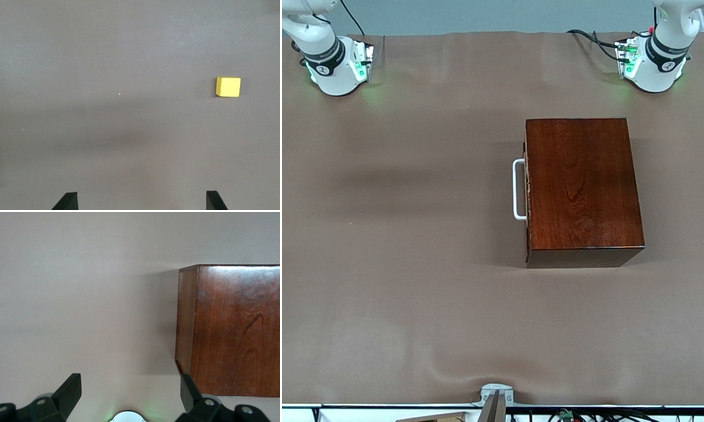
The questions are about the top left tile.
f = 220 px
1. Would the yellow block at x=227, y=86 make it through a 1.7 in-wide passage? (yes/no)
no
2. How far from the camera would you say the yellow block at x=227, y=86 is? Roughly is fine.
56 cm
